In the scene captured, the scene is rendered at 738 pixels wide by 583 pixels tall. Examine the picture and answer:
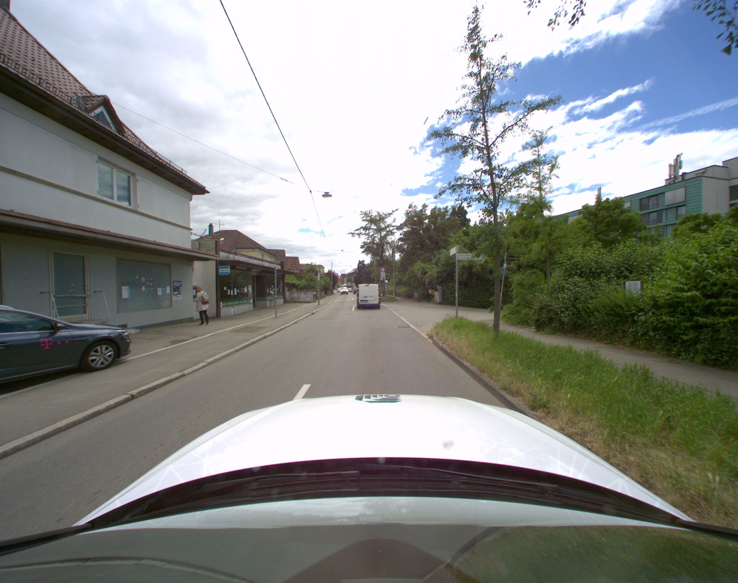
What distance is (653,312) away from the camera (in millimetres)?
6071

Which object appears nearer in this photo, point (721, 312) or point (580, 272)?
point (721, 312)

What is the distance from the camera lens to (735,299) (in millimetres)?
4687

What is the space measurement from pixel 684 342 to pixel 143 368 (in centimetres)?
1125

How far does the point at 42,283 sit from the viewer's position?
290 inches

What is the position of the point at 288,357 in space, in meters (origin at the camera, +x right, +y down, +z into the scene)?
(-2.13, 1.65, 6.85)

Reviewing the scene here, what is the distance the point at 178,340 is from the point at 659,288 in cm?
1308

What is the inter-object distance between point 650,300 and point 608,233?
23.7 m

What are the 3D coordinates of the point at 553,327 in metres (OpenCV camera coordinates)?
(6.17, 1.29, 9.52)

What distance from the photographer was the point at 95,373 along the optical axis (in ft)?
18.5

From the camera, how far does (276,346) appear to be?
8522 millimetres

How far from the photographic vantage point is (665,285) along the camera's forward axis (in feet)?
18.2

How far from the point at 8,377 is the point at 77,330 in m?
1.10

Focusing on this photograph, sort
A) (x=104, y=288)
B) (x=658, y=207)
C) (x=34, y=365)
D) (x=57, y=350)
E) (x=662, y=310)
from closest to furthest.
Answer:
(x=34, y=365), (x=57, y=350), (x=662, y=310), (x=104, y=288), (x=658, y=207)

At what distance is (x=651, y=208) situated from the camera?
1898 inches

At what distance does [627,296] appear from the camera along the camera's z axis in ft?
22.1

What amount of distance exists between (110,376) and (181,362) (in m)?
1.22

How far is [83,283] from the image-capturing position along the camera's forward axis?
8486mm

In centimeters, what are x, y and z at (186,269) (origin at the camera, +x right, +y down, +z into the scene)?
(-899, -95, 1322)

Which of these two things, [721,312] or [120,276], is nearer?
[721,312]

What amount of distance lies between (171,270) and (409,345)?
36.9 ft

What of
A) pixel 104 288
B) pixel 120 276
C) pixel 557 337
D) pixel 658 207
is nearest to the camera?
pixel 557 337
